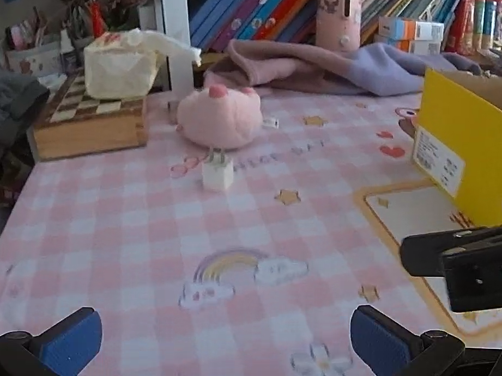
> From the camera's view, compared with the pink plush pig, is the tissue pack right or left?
Left.
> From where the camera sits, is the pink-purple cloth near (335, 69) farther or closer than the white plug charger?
Farther.
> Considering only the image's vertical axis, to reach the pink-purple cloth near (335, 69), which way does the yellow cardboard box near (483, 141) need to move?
Up.
